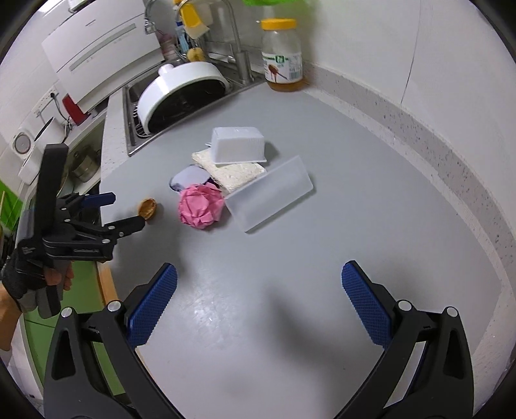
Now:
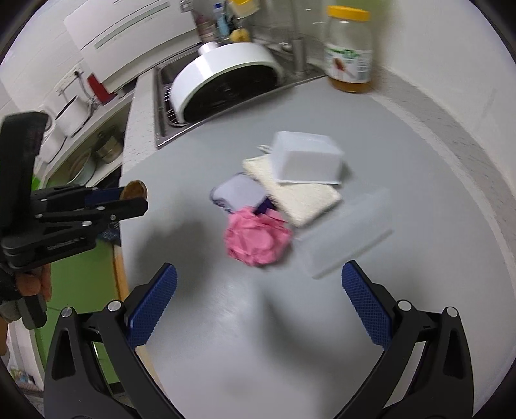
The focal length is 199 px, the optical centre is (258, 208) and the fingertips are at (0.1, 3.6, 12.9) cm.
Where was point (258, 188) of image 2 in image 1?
[204, 173]
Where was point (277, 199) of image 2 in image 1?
[215, 177]
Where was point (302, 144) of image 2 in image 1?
[231, 134]
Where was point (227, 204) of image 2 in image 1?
[181, 187]
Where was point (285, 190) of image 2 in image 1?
[220, 170]
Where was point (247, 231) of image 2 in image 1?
[191, 198]
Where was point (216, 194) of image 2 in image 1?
[173, 181]
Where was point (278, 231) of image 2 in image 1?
[213, 197]
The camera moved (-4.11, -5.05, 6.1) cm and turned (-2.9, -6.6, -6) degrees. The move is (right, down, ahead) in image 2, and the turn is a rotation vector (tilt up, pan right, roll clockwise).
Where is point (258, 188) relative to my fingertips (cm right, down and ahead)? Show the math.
Same point in image 1: (204, 173)
Lens distortion: too large to triangulate
Estimated depth ≈ 22.2 cm
Right of the camera = (x - centre x) * depth / focal length = (258 - 258) * 22.2 / 199 = 0.0 cm
Down from the camera = (y - centre y) * depth / focal length = (188 - 208) * 22.2 / 199 = -2.2 cm
Offset = (right, down, depth) - fingertips = (0.0, -2.2, 22.2) - (0.1, 3.6, 12.9) = (-0.1, -5.8, 9.3) cm
Between the fingers? no
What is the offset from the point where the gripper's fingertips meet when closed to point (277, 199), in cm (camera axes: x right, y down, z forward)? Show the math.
Same point in image 1: (215, 177)
Lens distortion: small
With the camera's turn undone = (215, 177) rotated by (2.9, 6.6, 6) degrees = (242, 164)
Shift in x = 242 - 277 = -35 px
Pixels from centre = 242 - 258 = -16 px
Depth = (focal length * move right - pixels from centre * move ahead) / shift = (199 * (-4.11) - (-16) * 6.1) / (-35) = (-817.89 - (-97.6)) / (-35) = -720.29 / (-35) = 20.6 cm
Right of the camera = (x - centre x) * depth / focal length = (277 - 258) * 20.6 / 199 = 2.0 cm
Down from the camera = (y - centre y) * depth / focal length = (199 - 208) * 20.6 / 199 = -0.9 cm
Offset = (right, down, depth) - fingertips = (2.0, -0.9, 20.6) - (0.1, 3.6, 12.9) = (1.9, -4.5, 7.7) cm
Between the fingers? no
